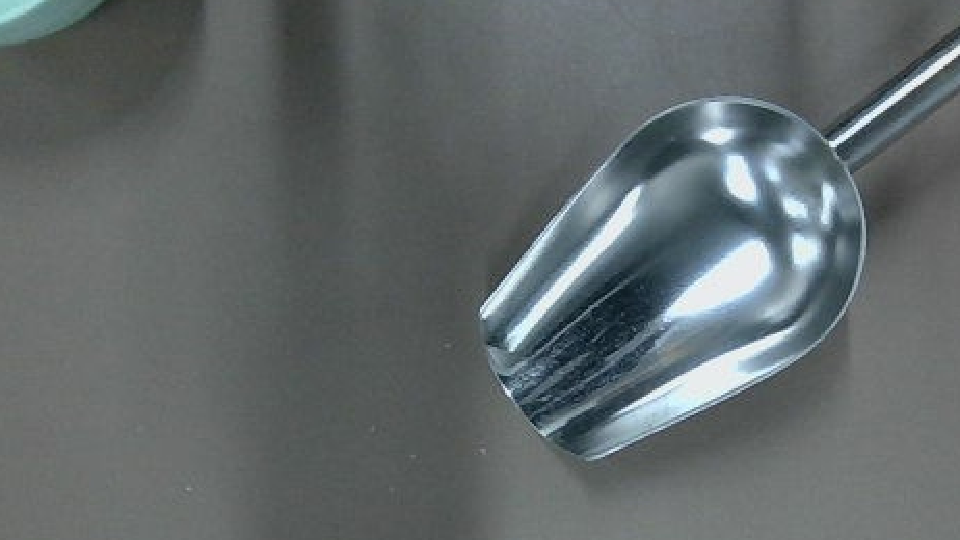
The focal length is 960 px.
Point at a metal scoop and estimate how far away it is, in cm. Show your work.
Pixel: (701, 262)
Opposite edges: (701, 99), (861, 259)
Apparent span = √((861 − 701)² + (259 − 99)²) = 226 px
Real span ≈ 7.8 cm
Distance from the camera = focal length × real span ÷ apparent span = 960 × 7.8 ÷ 226 = 33.1 cm
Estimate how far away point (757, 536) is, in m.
0.369
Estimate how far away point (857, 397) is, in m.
0.370
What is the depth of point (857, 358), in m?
0.370
